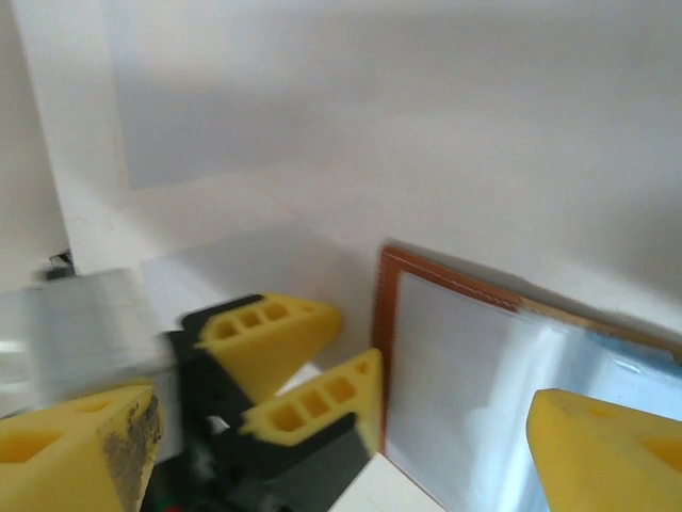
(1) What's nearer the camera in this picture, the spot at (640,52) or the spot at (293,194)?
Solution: the spot at (640,52)
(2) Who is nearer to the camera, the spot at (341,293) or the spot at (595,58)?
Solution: the spot at (595,58)
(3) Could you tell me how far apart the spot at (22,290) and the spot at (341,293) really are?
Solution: roughly 12.2 centimetres
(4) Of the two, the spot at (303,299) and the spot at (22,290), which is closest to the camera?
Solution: the spot at (22,290)
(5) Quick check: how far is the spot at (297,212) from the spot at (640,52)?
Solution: roughly 14.0 centimetres
